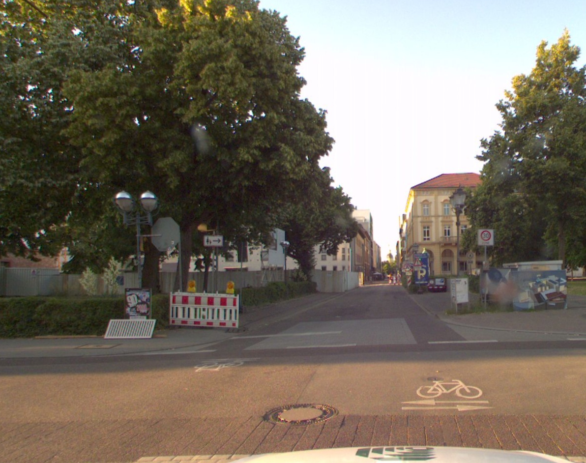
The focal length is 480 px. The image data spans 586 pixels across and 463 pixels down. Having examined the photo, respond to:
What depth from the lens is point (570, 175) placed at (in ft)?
78.0

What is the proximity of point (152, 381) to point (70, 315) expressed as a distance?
7.56 metres

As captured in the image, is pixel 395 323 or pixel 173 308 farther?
pixel 173 308

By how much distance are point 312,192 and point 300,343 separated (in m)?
8.14

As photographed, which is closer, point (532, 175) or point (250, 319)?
point (250, 319)

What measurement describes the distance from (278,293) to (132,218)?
13.8 meters

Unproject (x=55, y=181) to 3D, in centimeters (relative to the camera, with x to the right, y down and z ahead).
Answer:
(-739, -153, 1750)

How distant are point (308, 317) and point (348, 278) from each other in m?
31.9

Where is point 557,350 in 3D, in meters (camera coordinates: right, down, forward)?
(4.75, 2.09, 7.69)

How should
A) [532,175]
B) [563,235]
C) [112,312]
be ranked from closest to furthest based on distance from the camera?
[112,312] → [532,175] → [563,235]

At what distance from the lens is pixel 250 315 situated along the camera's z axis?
64.6 feet

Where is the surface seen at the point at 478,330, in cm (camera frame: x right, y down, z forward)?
(467, 246, 1123)

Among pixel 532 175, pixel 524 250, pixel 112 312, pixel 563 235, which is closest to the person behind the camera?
pixel 112 312

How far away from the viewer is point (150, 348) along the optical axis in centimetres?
1165

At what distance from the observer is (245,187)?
1696 cm

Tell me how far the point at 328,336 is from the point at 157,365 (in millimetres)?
4305

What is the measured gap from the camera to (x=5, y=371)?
29.9ft

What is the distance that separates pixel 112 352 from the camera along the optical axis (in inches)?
446

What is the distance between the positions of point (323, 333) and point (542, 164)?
19.4 m

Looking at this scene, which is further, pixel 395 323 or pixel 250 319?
pixel 250 319

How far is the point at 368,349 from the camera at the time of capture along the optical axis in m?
8.98

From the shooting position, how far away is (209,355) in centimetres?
973

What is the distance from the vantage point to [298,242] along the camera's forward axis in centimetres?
4188
